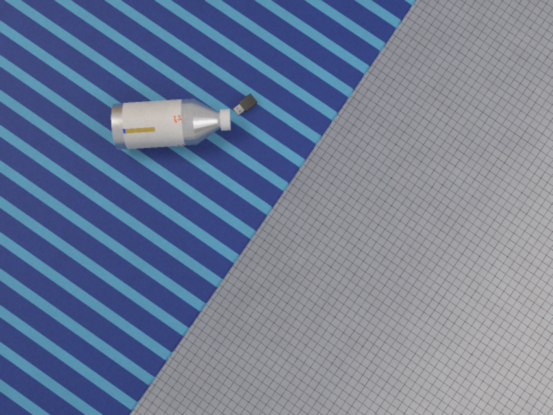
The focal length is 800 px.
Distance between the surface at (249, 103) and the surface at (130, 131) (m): 0.178
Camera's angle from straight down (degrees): 5
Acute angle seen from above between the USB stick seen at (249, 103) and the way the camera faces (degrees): 51
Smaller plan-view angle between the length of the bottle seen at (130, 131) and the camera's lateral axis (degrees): 4
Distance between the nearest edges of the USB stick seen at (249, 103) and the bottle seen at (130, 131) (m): 0.017
